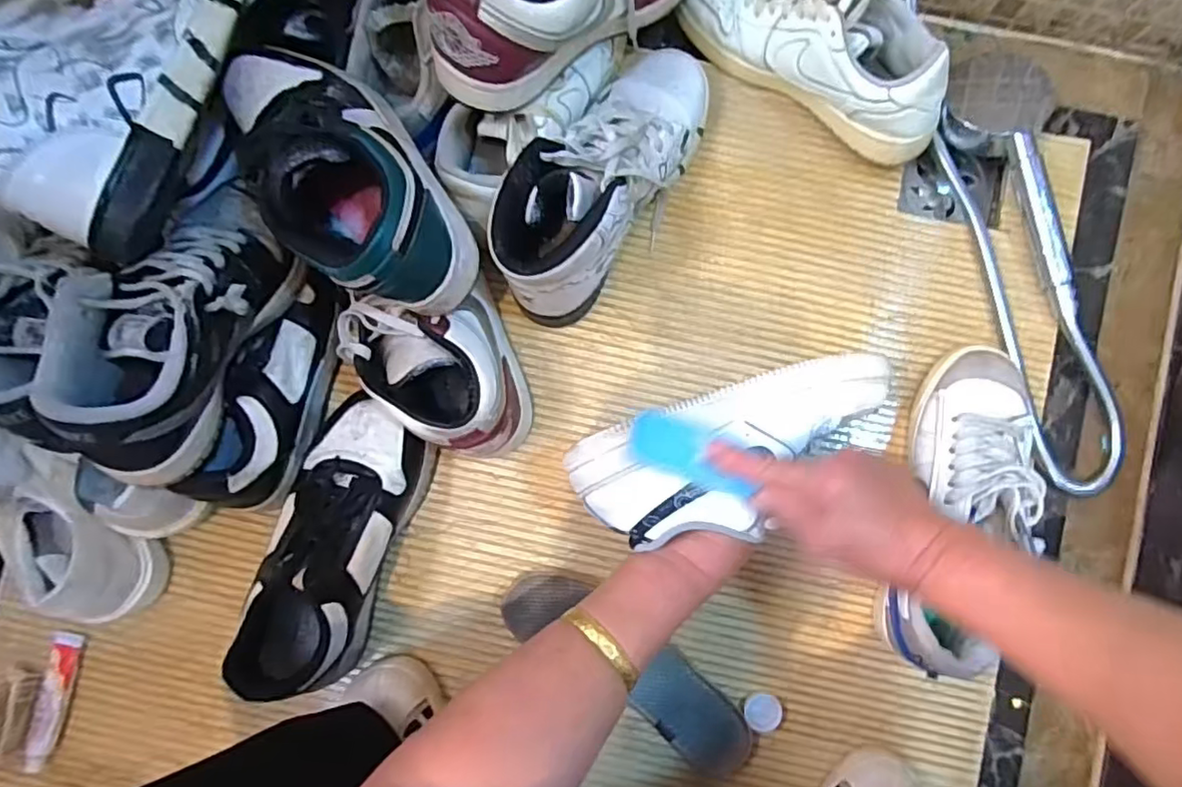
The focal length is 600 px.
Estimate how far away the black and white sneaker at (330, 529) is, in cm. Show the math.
Opposite edges: (379, 402), (258, 704)
True size across the view: about 27.1 cm
Size in pixels = sqrt((379 - 258)^2 + (704 - 402)^2) = 325 px
Distance from the camera = focal length * true size / size in pixels = 600 * 27.1 / 325 = 50.0 cm
